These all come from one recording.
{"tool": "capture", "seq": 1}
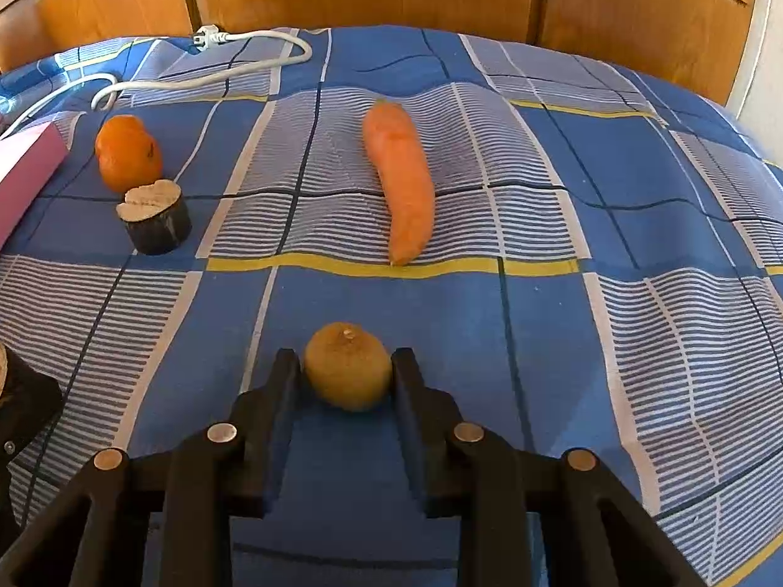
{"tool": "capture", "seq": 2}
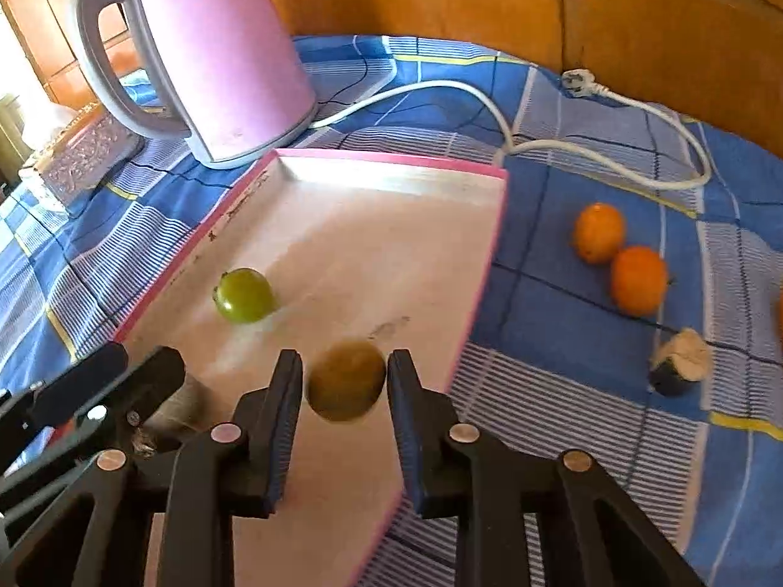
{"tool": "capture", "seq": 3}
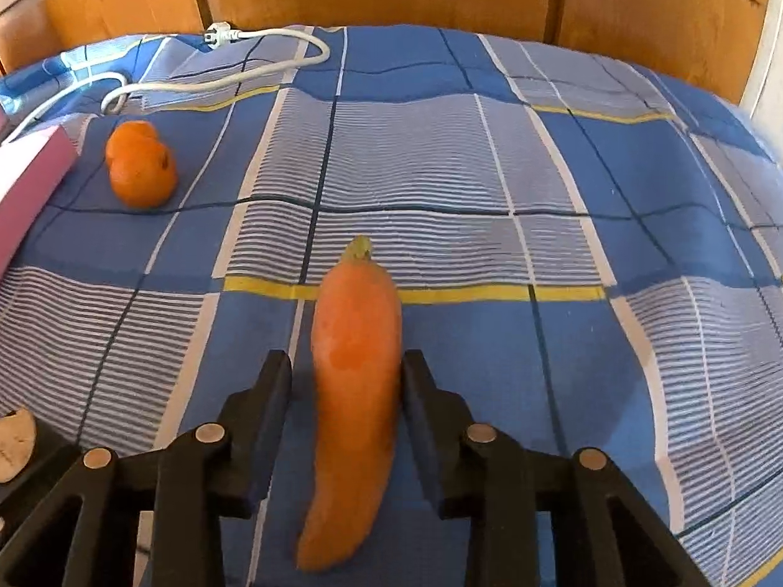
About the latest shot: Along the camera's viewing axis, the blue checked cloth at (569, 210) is 168 millimetres out.
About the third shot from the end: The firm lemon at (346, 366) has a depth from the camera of 109 millimetres.
